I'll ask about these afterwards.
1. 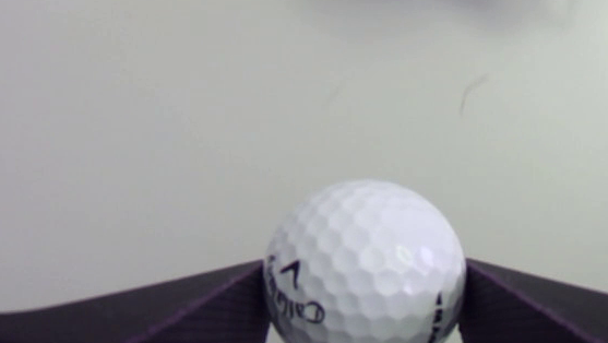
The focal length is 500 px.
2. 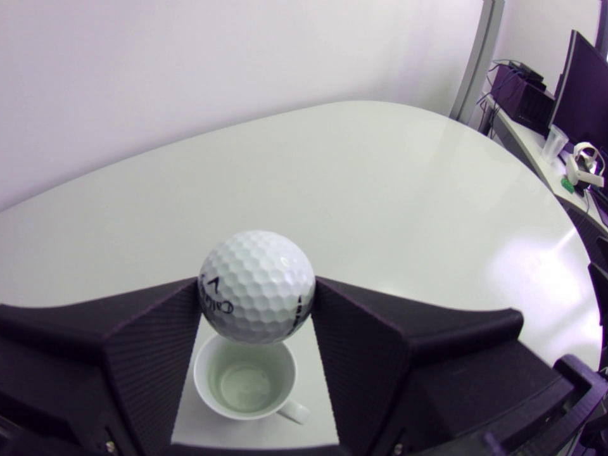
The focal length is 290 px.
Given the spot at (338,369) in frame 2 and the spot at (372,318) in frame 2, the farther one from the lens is the spot at (338,369) in frame 2.
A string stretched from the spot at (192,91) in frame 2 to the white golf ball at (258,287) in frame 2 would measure 503 mm.
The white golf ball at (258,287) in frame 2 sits 108 mm from the camera.
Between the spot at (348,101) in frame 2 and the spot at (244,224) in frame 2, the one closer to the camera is the spot at (244,224) in frame 2.
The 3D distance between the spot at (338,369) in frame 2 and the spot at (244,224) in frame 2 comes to 342 mm.
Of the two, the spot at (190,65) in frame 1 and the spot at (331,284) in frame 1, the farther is the spot at (190,65) in frame 1.
